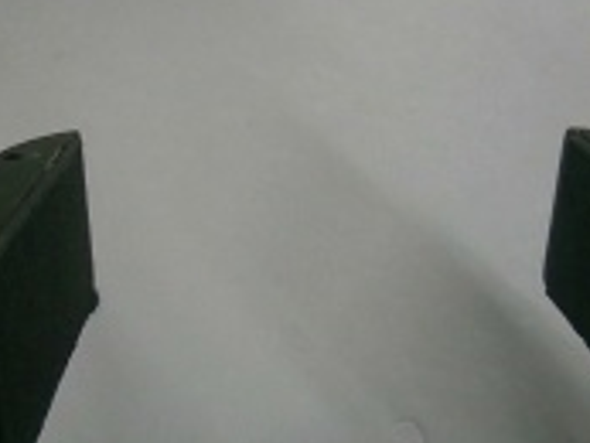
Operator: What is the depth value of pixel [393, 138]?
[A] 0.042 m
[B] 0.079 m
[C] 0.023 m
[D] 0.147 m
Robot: D
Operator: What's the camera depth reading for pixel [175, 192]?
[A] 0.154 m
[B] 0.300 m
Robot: A
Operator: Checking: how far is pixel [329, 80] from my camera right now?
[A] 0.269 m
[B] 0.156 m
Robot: B
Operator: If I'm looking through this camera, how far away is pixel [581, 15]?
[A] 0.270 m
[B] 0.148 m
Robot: B
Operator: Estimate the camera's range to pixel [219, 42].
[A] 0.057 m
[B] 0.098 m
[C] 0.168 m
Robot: C
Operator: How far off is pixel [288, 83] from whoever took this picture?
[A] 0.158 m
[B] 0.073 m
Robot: A
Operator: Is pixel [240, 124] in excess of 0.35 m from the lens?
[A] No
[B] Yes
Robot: A
